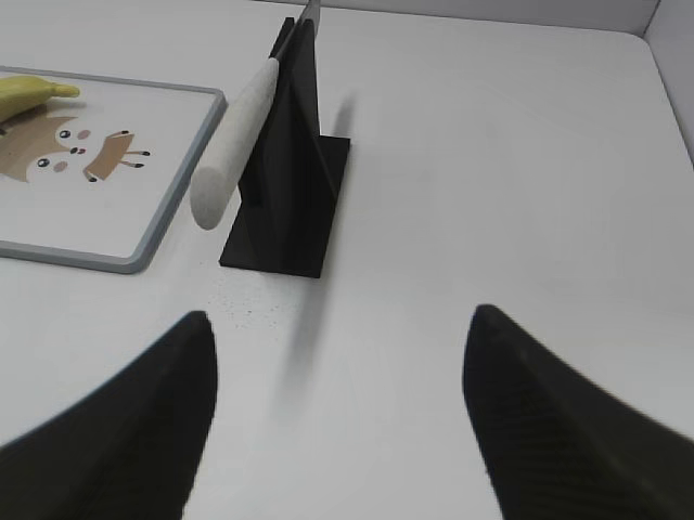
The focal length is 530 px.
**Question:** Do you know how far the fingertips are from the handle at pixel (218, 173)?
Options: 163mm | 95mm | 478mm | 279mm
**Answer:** 163mm

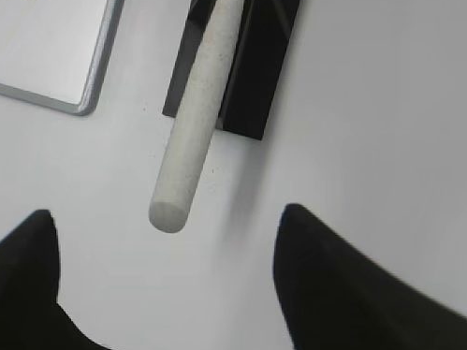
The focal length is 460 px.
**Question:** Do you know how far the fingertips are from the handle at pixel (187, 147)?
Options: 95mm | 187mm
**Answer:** 95mm

